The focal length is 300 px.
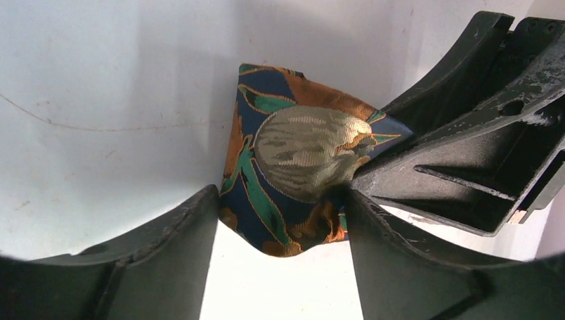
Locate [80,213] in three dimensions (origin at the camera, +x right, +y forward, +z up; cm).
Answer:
(-8.4, 12.6, -2.2)

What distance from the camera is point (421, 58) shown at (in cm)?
24.0

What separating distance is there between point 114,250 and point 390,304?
7.7 centimetres

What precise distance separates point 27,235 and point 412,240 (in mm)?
139

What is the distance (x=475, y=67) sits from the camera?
0.549 feet

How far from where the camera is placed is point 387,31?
20.9 centimetres

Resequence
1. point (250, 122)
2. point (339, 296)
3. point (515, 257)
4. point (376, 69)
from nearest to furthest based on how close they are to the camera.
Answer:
point (250, 122), point (376, 69), point (339, 296), point (515, 257)

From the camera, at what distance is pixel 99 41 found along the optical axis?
0.12 m

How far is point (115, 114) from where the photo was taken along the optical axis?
124 millimetres

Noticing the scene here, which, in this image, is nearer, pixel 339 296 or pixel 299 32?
pixel 299 32

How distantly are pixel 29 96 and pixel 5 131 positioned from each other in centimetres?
1.5

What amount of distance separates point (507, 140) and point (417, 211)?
0.175 ft

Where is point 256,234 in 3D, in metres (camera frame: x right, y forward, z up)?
(-0.011, 0.134, -0.033)

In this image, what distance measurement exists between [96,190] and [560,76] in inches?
7.71

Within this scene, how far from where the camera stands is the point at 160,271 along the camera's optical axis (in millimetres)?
80

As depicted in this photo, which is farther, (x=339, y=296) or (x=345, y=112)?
(x=339, y=296)

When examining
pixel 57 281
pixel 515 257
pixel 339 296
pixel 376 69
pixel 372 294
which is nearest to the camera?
pixel 57 281

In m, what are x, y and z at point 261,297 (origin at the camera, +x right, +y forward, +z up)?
(-0.014, 0.200, -0.091)

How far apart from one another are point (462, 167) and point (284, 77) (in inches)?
3.89

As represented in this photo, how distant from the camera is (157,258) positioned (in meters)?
0.08

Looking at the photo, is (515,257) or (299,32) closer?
(299,32)

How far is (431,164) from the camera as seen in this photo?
0.14 meters

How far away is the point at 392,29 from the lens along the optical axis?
211mm
